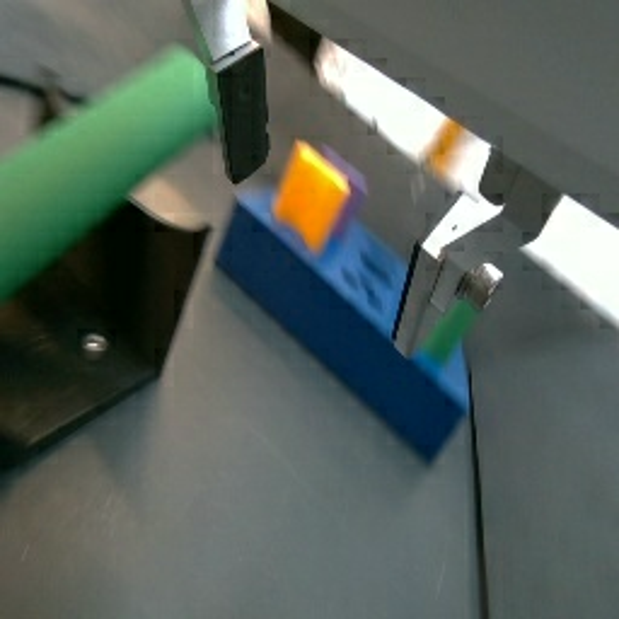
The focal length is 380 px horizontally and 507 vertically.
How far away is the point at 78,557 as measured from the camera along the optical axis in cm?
13.4

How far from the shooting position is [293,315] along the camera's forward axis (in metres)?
0.322

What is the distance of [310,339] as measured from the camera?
0.321 m

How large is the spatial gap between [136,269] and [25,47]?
29.5 cm

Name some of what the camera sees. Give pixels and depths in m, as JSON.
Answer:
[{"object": "fixture", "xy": [85, 351], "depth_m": 0.183}, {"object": "rod", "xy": [100, 158], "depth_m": 0.170}]

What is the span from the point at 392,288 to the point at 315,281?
0.122 metres

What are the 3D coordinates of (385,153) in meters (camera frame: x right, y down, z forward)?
(0.127, -0.178, 0.573)

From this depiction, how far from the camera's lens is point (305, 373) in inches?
11.73

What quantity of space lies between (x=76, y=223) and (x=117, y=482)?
0.284ft

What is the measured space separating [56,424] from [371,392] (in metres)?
0.225

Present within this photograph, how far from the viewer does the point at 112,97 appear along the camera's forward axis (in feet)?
0.597

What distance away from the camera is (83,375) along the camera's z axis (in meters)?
0.176

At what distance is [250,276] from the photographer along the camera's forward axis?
0.328 meters

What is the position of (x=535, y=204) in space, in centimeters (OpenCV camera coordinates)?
(5.3, -1.8, 8.5)

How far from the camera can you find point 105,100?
0.182 meters

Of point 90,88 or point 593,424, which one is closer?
point 593,424

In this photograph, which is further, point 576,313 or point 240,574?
point 576,313

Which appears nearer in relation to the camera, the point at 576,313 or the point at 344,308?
the point at 344,308
